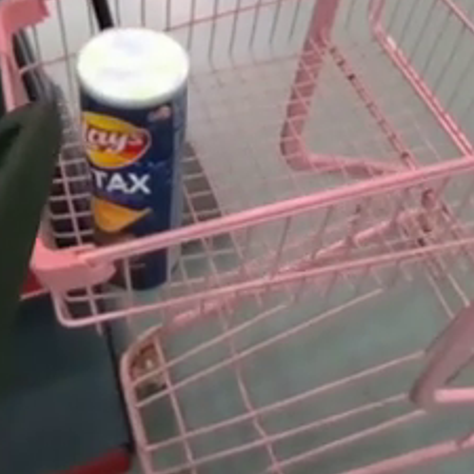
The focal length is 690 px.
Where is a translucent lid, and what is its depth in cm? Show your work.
Pixel: (133, 64)
Edge pixels: (76, 67), (188, 67)
Size in pixels = 188 - 76 = 112 px
Physical size: about 6.5 cm
Depth = focal length * physical size / size in pixels = 690 * 6.5 / 112 = 40.0 cm
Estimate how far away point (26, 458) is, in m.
0.954
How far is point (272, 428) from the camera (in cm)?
103.8
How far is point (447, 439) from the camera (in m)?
1.043
